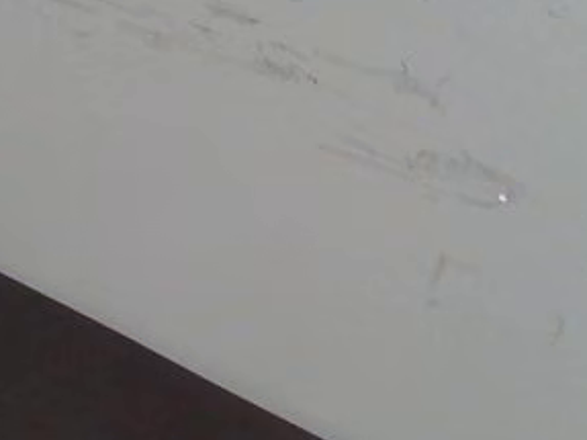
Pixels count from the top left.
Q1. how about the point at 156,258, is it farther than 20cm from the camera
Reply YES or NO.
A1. YES

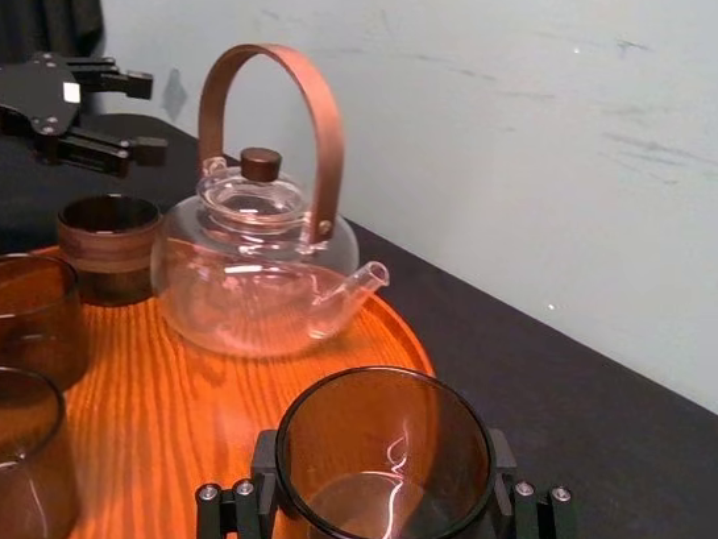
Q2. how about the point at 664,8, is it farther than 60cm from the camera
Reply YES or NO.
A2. NO

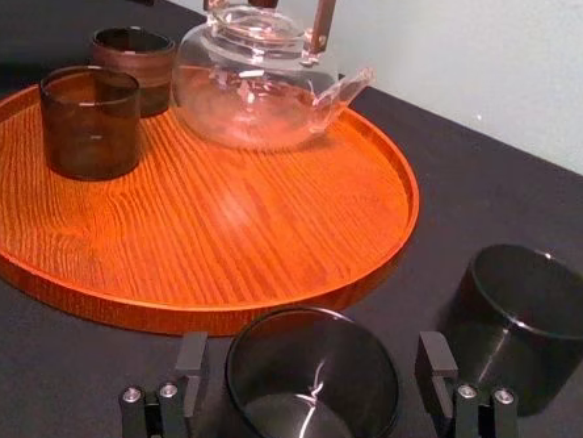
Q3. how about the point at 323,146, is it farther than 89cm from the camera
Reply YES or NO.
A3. NO

